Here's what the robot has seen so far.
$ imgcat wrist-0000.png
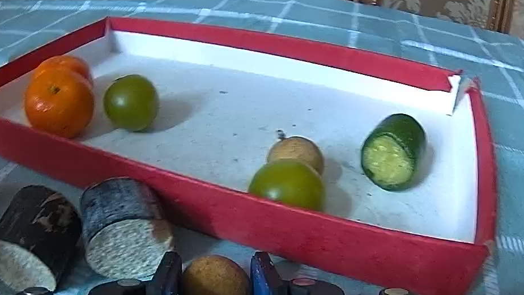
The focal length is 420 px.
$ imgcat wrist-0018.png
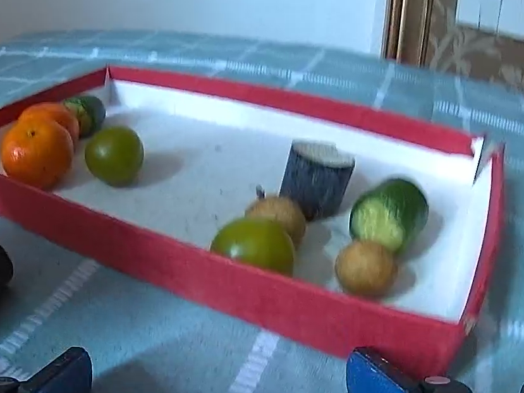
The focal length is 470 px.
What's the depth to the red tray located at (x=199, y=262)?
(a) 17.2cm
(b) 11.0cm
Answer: a
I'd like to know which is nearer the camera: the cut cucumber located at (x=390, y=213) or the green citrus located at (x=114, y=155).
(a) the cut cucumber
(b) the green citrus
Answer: a
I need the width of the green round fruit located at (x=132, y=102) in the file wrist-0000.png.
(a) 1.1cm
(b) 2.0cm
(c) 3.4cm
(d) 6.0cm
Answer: c
